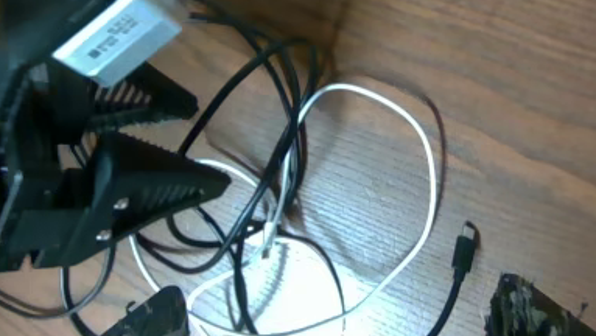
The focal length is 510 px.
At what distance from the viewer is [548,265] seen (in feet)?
0.955

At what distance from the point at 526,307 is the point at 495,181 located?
0.224 meters

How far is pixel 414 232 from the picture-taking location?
0.317 meters

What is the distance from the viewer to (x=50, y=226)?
0.186 metres

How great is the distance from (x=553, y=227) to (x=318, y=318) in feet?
0.533

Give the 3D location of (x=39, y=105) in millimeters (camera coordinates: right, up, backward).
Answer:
(-95, 24, -191)

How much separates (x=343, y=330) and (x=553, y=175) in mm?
168

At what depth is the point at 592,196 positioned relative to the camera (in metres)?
0.278

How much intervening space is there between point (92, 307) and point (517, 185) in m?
0.335

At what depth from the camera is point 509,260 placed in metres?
0.299

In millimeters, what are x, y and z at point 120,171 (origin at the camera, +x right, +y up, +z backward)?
(-63, -1, -185)

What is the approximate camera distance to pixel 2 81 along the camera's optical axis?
173 millimetres

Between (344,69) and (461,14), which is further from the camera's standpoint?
(344,69)

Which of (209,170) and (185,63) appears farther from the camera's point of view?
(185,63)

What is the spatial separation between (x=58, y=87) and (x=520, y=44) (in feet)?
0.780

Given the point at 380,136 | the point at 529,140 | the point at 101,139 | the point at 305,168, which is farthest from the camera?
the point at 305,168

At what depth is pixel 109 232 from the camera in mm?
209

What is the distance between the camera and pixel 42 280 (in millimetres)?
432

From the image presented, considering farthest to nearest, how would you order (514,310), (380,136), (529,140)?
1. (380,136)
2. (529,140)
3. (514,310)

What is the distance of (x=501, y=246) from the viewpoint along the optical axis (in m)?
0.299

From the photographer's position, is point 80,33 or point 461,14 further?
point 461,14

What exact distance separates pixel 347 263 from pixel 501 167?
0.381 feet

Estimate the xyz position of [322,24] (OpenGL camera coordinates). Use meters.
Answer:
(0.016, 0.092, -0.319)
